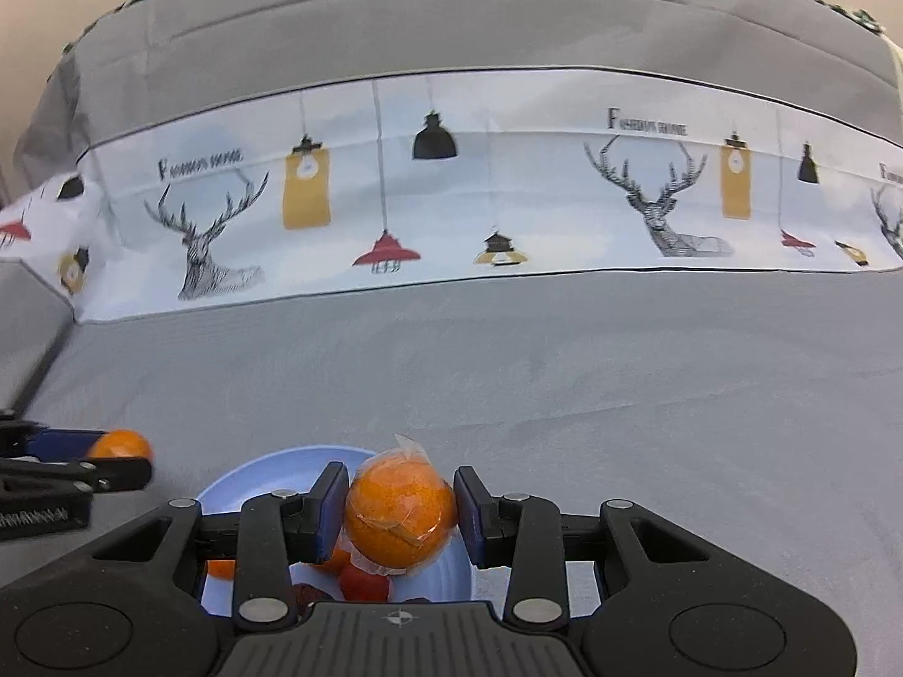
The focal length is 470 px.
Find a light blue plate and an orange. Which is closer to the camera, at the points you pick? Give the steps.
Light blue plate: at (296, 467), depth ≈ 31.3 cm
Orange: at (400, 518), depth ≈ 11.8 cm
Depths: 11.8 < 31.3
Closer: orange
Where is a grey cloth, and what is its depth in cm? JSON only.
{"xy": [296, 18], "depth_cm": 46.3}
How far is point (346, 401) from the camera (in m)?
0.382
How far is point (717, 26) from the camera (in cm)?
41.0
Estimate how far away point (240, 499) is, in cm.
30.1
